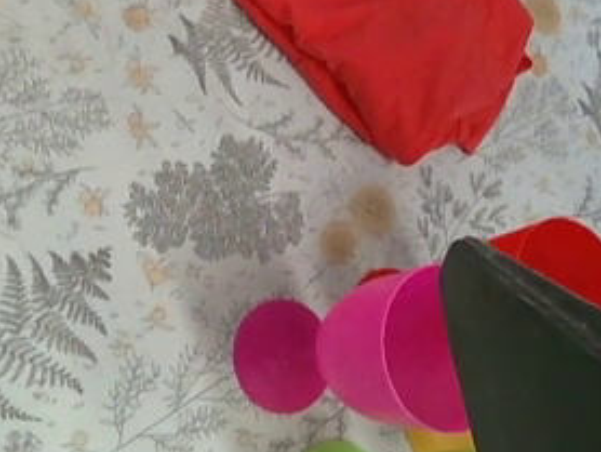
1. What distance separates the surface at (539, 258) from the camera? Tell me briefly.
From the lens, the surface at (539, 258) is about 52.1 centimetres away.
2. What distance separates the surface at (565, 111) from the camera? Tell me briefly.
From the lens, the surface at (565, 111) is about 75.9 centimetres away.
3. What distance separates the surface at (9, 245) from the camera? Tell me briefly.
From the lens, the surface at (9, 245) is about 49.3 centimetres away.
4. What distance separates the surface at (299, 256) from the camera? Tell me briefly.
From the lens, the surface at (299, 256) is about 59.6 centimetres away.
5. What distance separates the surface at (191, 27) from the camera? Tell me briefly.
From the lens, the surface at (191, 27) is about 58.2 centimetres away.
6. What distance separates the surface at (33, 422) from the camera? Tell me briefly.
From the lens, the surface at (33, 422) is about 48.5 centimetres away.
